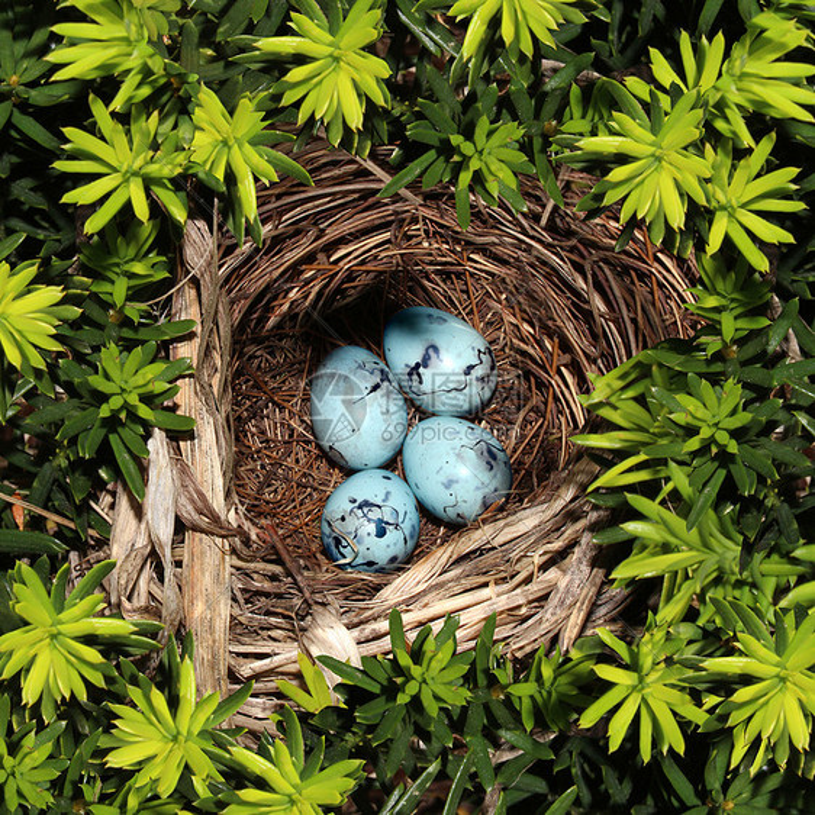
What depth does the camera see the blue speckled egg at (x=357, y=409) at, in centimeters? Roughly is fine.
31 centimeters.

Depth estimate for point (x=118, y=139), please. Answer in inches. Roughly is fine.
8 inches.

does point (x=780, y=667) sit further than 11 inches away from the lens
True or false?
False.

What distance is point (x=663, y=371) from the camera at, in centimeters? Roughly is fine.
21 centimeters.

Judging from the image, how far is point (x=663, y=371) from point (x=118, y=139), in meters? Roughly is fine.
0.10 meters.

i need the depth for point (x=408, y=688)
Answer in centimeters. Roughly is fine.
21 centimeters.

